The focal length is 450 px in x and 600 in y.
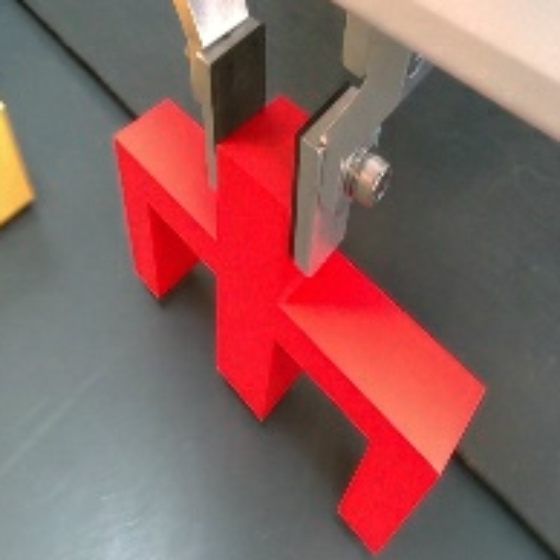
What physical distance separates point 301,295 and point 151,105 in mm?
177

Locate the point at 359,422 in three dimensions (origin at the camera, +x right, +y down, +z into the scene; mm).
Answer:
(26, 36, 151)

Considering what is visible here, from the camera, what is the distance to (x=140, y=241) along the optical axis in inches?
8.47

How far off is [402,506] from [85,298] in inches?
6.85

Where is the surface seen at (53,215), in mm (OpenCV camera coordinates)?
(-134, -29, 257)

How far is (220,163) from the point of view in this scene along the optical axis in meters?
0.145

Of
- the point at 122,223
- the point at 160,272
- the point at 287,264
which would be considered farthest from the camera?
the point at 122,223

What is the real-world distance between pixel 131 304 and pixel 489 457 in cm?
18.3

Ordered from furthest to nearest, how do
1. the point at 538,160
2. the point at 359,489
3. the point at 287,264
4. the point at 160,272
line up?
the point at 160,272 > the point at 538,160 > the point at 359,489 > the point at 287,264

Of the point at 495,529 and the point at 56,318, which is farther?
the point at 56,318

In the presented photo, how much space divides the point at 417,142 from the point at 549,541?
14.4 centimetres

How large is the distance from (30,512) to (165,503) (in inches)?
2.29

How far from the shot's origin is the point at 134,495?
19.2 cm

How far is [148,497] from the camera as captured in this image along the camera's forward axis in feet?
0.633

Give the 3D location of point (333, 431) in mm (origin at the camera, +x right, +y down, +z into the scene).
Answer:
(26, 55, 218)

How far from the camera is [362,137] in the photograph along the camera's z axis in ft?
0.388

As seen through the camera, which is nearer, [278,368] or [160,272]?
[278,368]

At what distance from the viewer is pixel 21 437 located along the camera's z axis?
19.7 cm

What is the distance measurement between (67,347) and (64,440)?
37 millimetres

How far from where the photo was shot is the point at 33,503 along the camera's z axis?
18.5cm

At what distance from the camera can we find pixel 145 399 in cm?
21.3

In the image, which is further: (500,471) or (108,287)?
(108,287)

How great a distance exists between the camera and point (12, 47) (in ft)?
1.058
